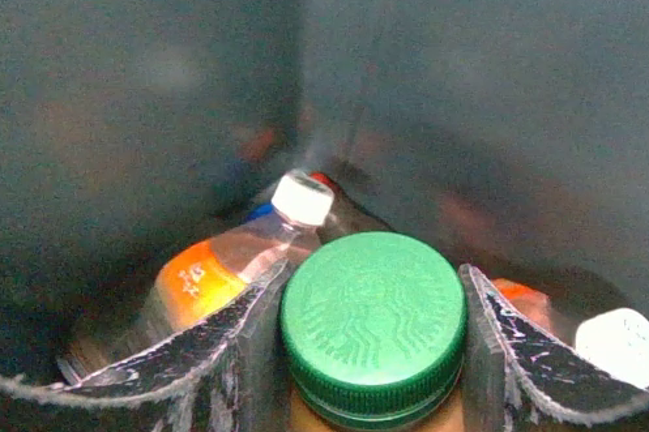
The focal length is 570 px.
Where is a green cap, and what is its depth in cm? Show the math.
Pixel: (374, 296)
Edge pixels: (373, 232), (373, 430)
Size in pixels = 430 - 232 = 198 px
True size ≈ 4.2 cm
Depth = focal length * true size / size in pixels = 570 * 4.2 / 198 = 12.1 cm
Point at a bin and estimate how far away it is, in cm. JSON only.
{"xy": [478, 48], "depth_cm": 20.4}
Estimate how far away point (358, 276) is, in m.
0.12
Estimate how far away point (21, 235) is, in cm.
23.0
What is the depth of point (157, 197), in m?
0.29
